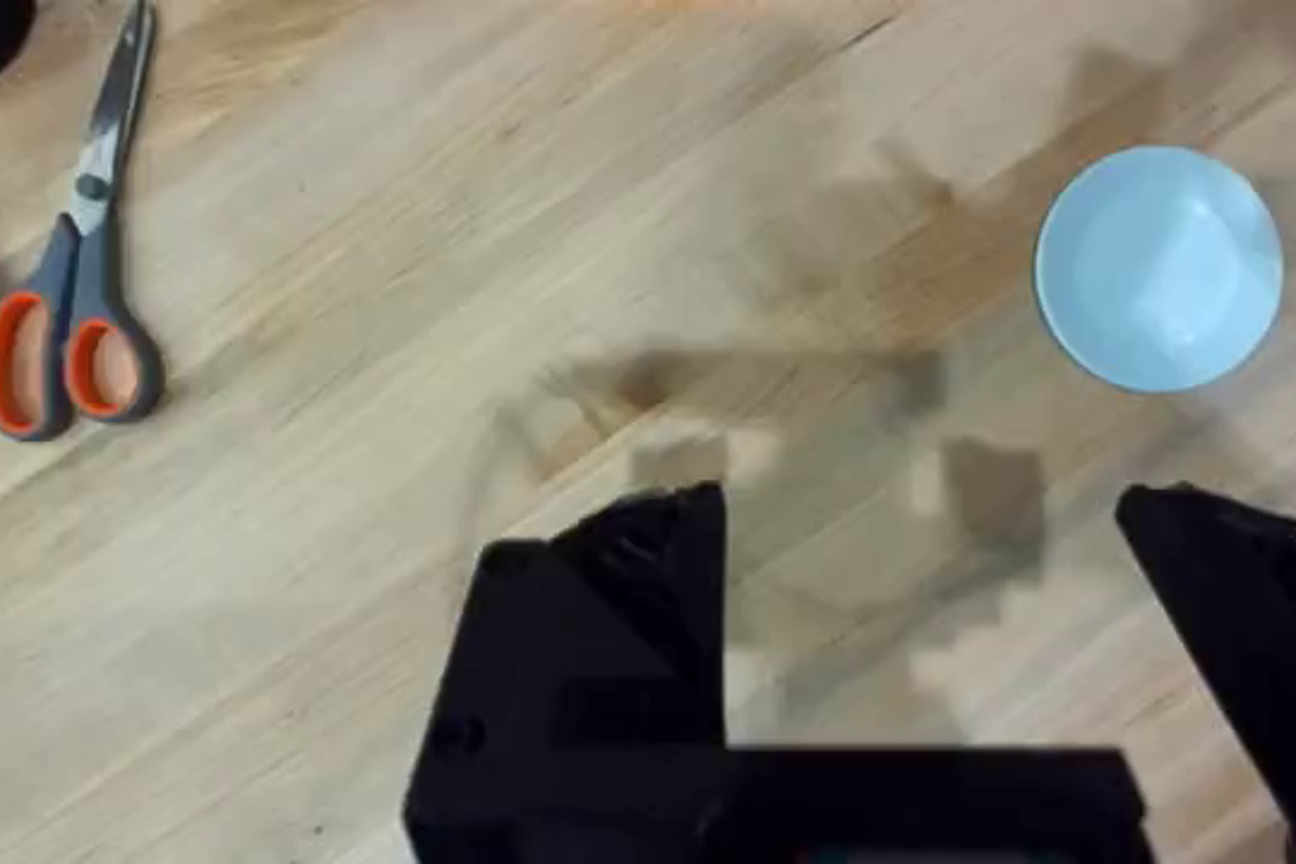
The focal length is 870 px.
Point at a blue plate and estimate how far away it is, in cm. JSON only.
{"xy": [1160, 241], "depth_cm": 40.9}
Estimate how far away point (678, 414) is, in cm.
41.2
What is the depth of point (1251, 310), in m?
0.41
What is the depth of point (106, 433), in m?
0.41
